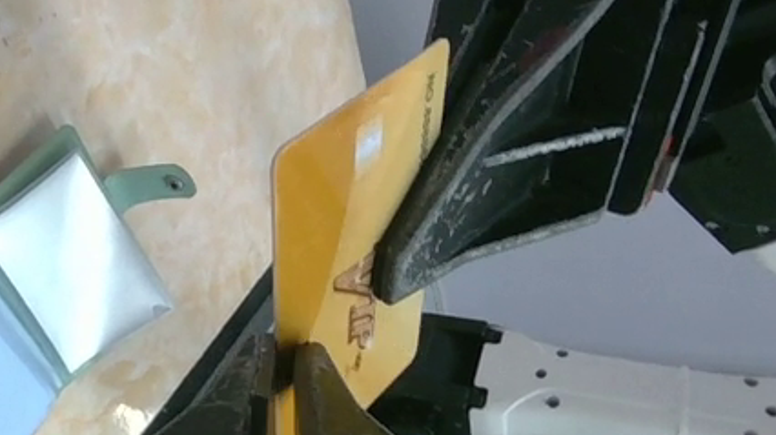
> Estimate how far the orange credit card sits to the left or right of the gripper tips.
1.1cm to the right
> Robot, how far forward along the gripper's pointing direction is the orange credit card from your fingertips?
1.9cm
